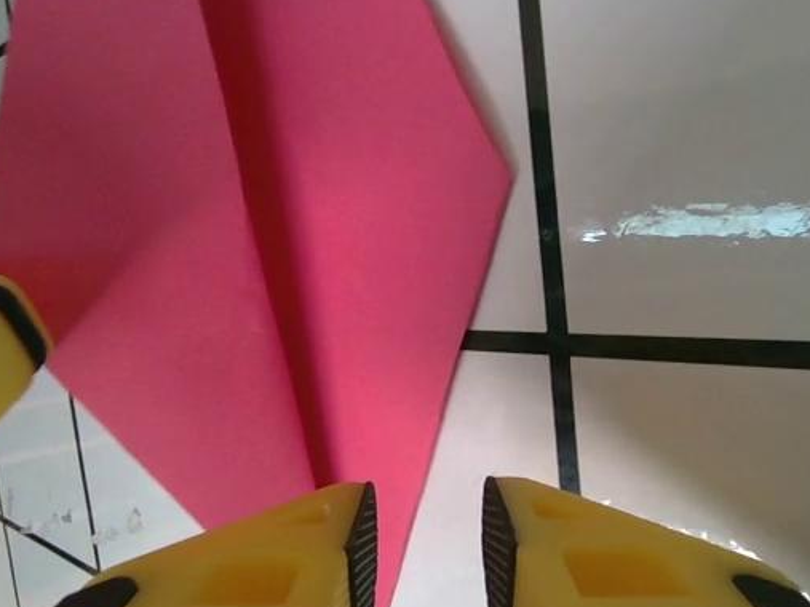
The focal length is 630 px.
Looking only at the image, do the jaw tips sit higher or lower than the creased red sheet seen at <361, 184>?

lower

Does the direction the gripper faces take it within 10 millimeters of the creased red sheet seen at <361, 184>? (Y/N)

N

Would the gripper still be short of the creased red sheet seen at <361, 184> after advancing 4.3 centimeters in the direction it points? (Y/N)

Y

